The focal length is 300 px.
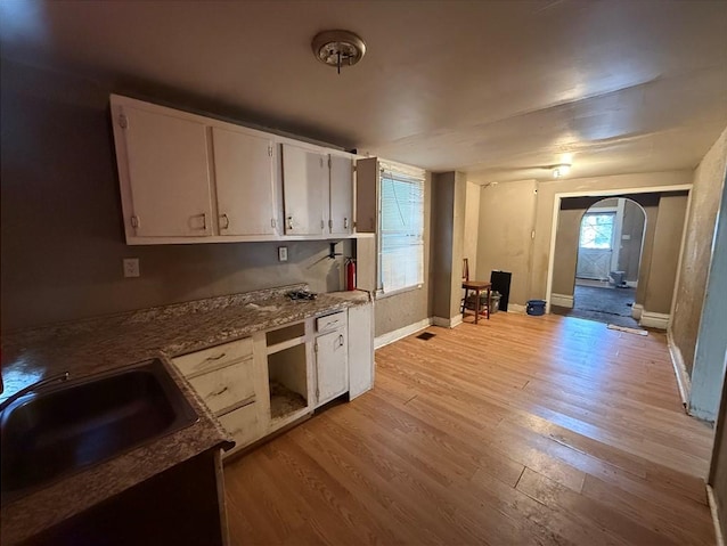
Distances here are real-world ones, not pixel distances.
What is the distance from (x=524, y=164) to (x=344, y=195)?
2630mm

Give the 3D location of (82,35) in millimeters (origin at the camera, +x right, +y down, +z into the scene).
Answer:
(-1205, -1016, 1299)

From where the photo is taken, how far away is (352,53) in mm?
1390

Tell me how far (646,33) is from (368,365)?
264cm

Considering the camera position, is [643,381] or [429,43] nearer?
[429,43]

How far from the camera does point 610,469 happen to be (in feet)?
6.24

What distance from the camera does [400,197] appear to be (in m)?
3.81

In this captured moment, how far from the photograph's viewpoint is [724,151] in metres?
2.48

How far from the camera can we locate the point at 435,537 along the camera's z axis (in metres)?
1.49

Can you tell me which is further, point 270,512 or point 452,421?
point 452,421

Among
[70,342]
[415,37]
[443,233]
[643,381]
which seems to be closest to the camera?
[415,37]

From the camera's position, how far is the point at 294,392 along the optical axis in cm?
241

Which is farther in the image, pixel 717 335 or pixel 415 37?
pixel 717 335

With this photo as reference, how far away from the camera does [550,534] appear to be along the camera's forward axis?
150cm

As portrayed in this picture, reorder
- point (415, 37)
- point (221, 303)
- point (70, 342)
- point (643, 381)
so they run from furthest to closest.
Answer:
point (643, 381), point (221, 303), point (70, 342), point (415, 37)

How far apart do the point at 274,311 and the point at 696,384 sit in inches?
131

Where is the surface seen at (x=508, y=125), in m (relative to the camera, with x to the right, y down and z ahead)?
(1.15, -1.16, 2.40)

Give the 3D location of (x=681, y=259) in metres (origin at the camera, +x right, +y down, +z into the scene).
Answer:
(4.25, -0.18, 4.05)

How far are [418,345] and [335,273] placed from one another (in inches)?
62.2

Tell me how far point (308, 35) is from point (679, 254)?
557 centimetres

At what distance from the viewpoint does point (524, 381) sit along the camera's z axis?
2974 mm

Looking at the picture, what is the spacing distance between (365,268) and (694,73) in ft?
8.62

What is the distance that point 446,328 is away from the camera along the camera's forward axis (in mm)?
4517
